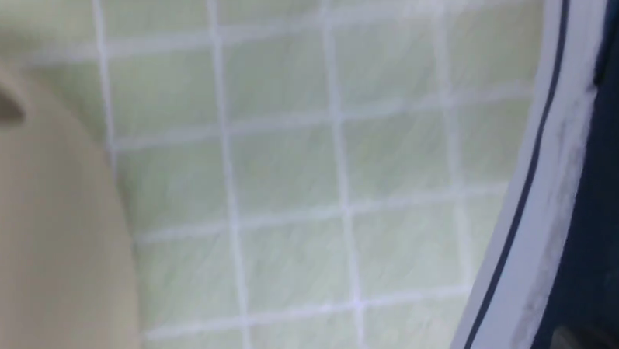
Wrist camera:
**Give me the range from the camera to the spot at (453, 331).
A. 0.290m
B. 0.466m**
A. 0.290m

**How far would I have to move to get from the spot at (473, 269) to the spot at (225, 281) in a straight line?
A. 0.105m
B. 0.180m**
A. 0.105m

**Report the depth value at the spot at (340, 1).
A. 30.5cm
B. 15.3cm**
A. 30.5cm

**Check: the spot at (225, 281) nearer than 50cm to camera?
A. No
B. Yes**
B. Yes

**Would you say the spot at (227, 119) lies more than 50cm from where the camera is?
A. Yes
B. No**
B. No

